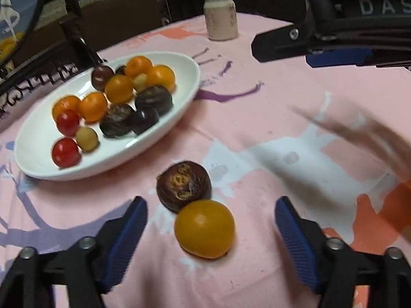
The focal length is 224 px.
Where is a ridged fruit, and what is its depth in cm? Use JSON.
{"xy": [184, 186], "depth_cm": 15.1}
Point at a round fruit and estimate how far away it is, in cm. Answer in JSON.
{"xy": [204, 229], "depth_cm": 11.6}
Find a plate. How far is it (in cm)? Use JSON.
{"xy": [40, 161], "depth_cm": 20.0}
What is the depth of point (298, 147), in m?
0.187
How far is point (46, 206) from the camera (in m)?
0.166
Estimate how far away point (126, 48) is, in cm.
48.3
